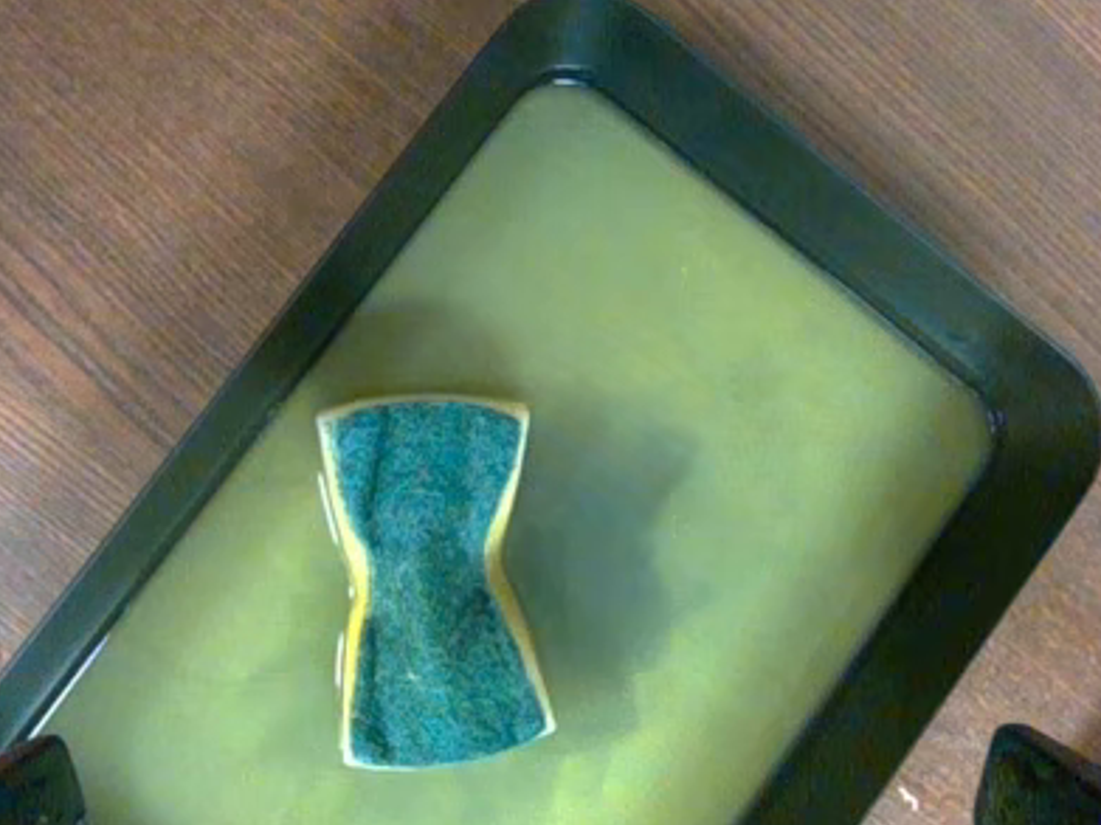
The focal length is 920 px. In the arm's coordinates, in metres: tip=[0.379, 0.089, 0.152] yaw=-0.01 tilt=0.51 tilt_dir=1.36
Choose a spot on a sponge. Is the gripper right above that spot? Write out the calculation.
Sponge: pixel (443, 694)
Where the gripper would land: (473, 616)
Offset right in the picture ≈ -0.008 m
Offset up in the picture ≈ -0.019 m
Picture right, in the arm's axes = (cos(yaw), sin(yaw)) = (cos(-0.01), sin(-0.01)) = (1.000, -0.010)
Picture up, in the arm's axes = (-sin(yaw), cos(yaw)) = (0.010, 1.000)
Move = offset right × picture right + offset up × picture up = -0.008 × (1.000, -0.010) + (-0.019) × (0.010, 1.000) = (-0.008, -0.019) m
Target = tip + move = (0.379, 0.089) + (-0.008, -0.019) = (0.371, 0.070) m
Length of the move = √((-0.008)² + (-0.019)²) = 0.021 m
Lined up (within 0.02 m)? 0.021 ≥ 0.02, so no
